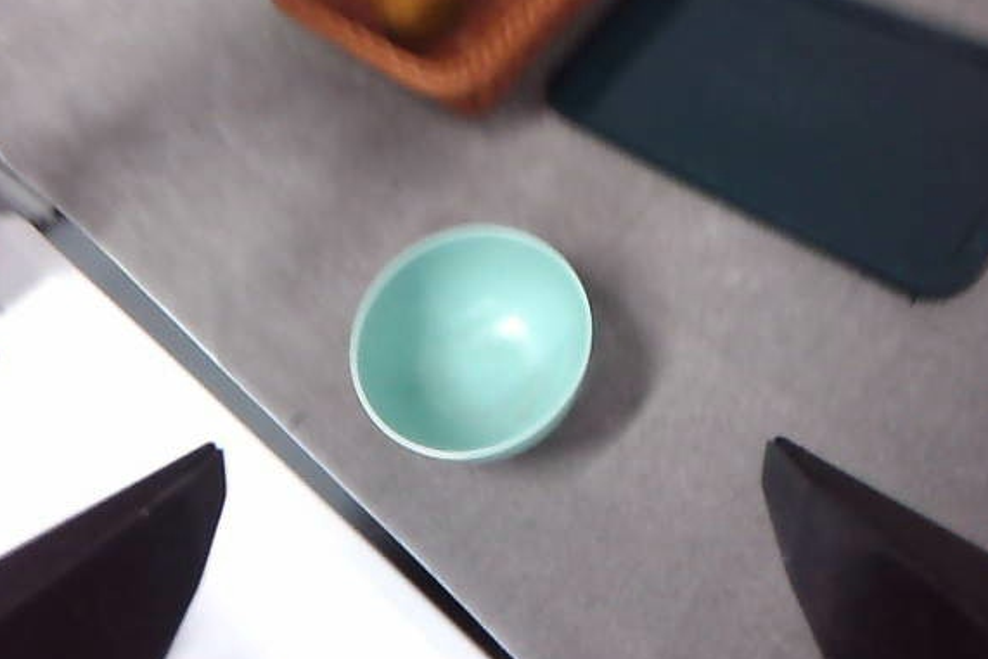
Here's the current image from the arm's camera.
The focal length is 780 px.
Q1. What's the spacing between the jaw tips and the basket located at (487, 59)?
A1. 36.0 centimeters

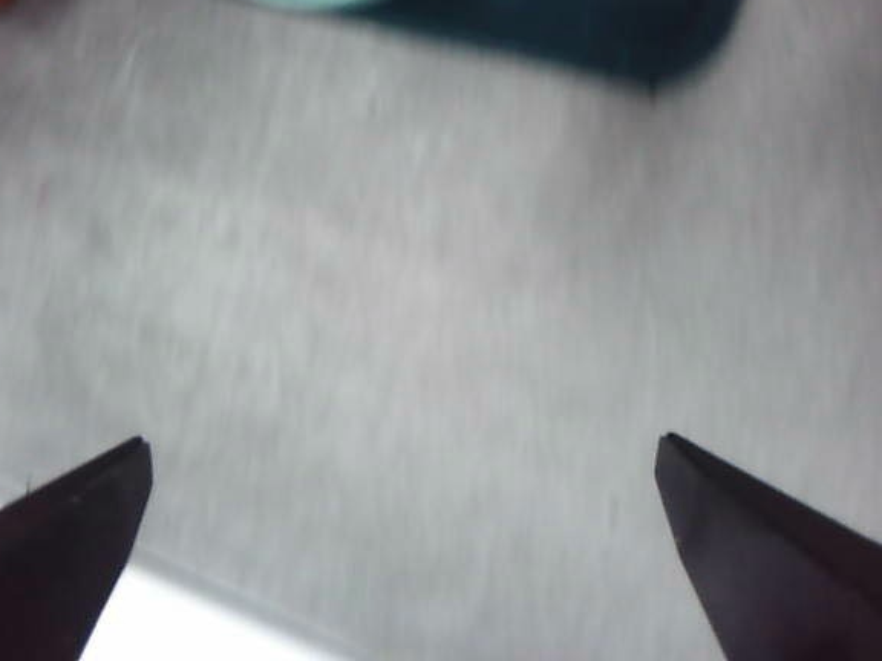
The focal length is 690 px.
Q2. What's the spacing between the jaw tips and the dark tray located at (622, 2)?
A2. 19.1 centimeters

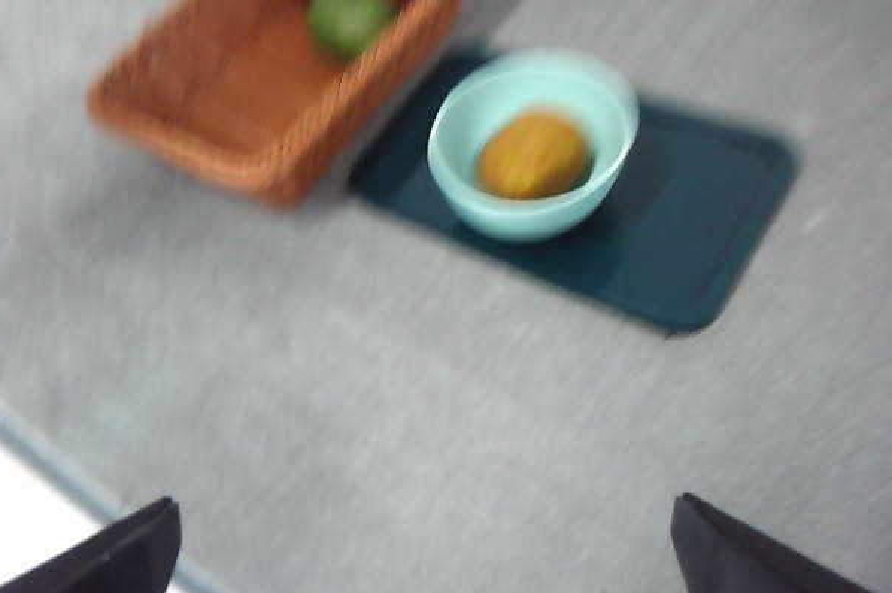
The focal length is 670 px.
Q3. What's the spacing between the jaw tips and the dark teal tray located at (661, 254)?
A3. 33.5 centimeters

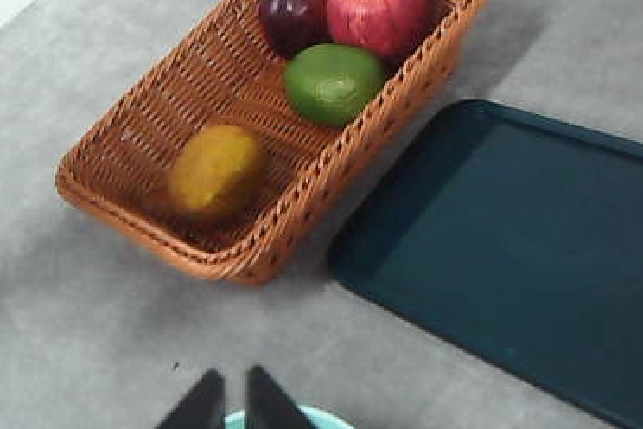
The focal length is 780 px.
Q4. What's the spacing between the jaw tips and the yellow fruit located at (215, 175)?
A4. 37.9 centimeters

